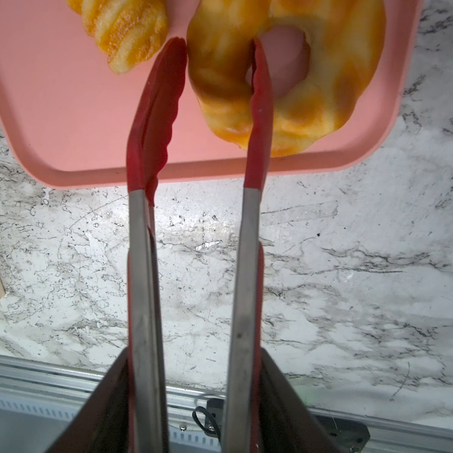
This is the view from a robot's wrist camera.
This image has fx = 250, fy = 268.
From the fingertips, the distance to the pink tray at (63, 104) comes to 0.184 meters.
